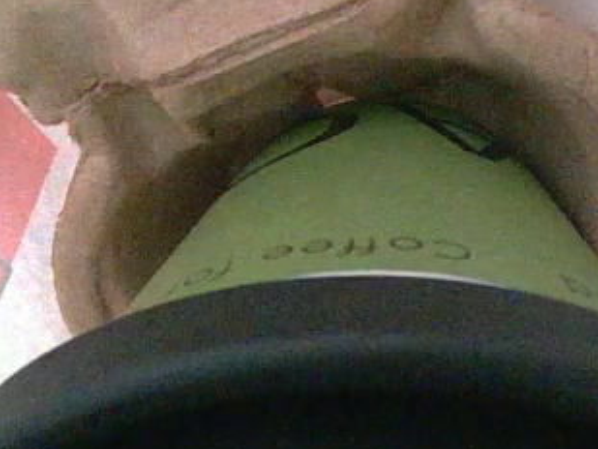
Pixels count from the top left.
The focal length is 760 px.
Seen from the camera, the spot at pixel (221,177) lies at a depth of 13.1 cm.
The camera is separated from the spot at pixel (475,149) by 10.9 cm.
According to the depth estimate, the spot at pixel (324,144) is 10.8 cm from the camera.
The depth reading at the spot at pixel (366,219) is 8.0 cm.
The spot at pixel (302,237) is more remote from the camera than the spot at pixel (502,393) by 2.4 cm.
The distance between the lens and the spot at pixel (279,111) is 12.3 cm.
